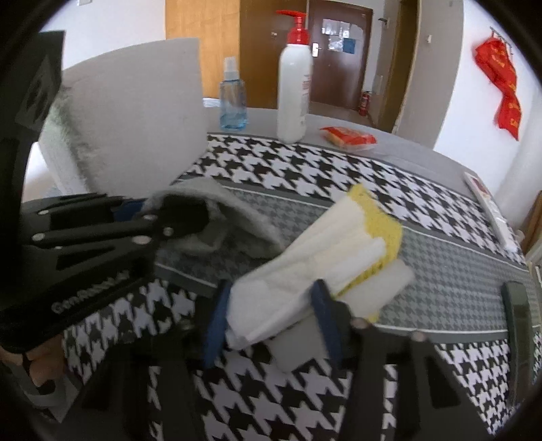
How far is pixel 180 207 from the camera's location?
11.1 cm

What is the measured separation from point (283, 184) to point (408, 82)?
199.5 centimetres

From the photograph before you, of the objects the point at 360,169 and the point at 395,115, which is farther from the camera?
the point at 395,115

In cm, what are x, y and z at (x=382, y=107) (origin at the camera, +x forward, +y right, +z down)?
(197.4, 138.9, -154.3)

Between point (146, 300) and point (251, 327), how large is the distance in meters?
0.086

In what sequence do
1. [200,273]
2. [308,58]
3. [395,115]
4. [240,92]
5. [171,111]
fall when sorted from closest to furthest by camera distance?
[200,273]
[171,111]
[308,58]
[240,92]
[395,115]

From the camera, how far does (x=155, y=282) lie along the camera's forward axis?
5.33 inches

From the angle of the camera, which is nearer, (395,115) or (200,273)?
(200,273)

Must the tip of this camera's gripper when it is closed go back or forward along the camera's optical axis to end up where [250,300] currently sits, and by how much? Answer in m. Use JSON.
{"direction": "back", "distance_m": 0.021}

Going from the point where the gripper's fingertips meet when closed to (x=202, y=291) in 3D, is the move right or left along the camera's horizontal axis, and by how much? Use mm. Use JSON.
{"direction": "left", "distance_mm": 49}

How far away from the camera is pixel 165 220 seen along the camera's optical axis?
0.102m

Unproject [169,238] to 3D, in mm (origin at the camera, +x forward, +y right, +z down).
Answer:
(107, -57, 4)

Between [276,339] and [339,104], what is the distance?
12.575 ft

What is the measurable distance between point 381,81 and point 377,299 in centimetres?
314.9

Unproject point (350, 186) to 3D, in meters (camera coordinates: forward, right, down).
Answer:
(0.218, 0.089, -0.050)

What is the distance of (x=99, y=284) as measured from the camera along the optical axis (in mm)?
52

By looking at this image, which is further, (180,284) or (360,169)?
(360,169)

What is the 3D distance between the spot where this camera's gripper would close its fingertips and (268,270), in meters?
0.015

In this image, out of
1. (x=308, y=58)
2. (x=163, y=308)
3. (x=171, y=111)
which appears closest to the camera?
(x=163, y=308)

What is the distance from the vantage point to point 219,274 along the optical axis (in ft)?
0.472

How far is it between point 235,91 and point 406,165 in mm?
292

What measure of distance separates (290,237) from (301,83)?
0.198 meters

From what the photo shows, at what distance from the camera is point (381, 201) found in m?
0.204

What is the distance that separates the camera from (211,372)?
0.099 meters

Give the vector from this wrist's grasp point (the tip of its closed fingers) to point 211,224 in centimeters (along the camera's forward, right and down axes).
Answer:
(1.0, -4.3, -4.1)

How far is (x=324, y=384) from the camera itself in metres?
0.095

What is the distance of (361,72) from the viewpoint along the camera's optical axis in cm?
241.4
